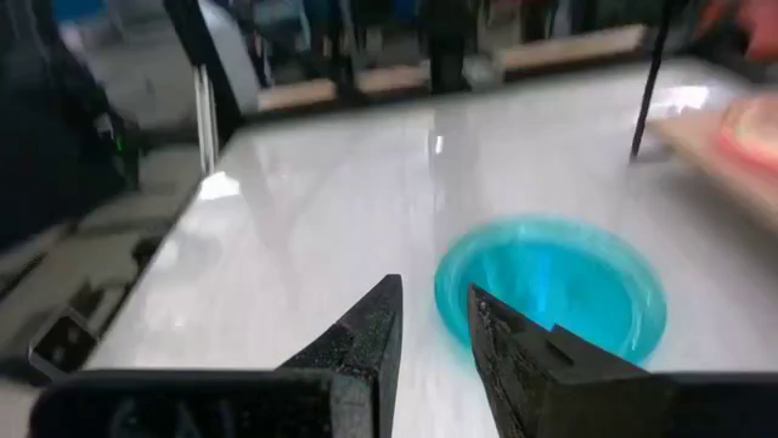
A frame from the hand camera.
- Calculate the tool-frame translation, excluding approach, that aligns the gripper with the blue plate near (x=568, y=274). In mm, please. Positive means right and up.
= 126, -90
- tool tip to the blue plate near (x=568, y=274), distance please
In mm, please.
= 234
